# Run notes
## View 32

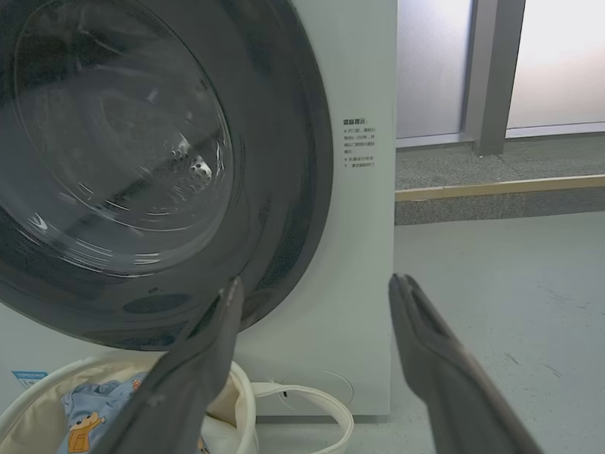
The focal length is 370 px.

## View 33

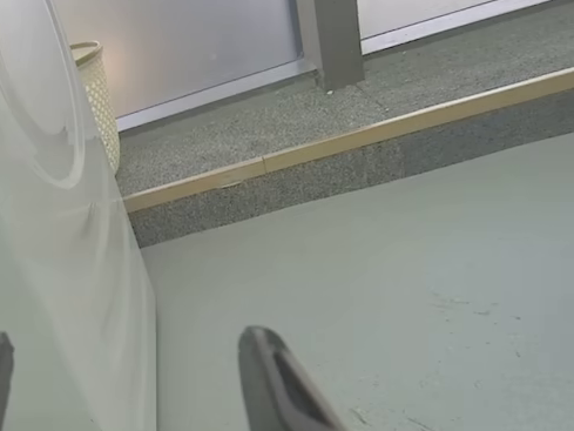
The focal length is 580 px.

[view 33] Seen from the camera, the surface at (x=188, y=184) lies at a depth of 42.3 inches.
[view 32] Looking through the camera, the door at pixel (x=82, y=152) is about 17.2 inches away.
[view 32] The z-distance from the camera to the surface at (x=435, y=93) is 51.4 inches.
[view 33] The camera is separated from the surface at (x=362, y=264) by 38.0 inches.
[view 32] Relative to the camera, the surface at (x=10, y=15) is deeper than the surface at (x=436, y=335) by 10.4 inches.
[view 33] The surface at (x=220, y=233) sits 44.0 inches from the camera.
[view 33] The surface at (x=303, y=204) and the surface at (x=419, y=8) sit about 21.6 inches from each other.
